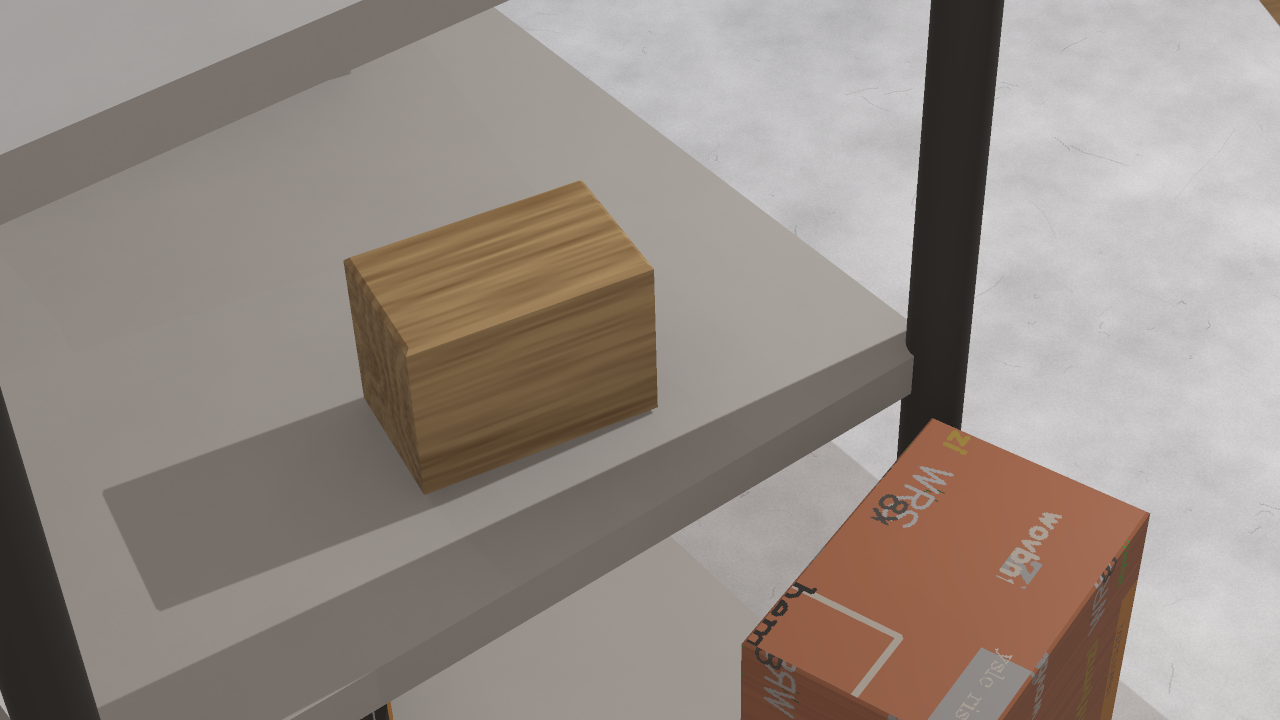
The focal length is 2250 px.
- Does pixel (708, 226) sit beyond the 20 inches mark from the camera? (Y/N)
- Y
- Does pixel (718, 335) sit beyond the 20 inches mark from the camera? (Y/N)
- Y
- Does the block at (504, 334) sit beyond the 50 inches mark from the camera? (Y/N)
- N
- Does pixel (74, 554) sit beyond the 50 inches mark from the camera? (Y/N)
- N
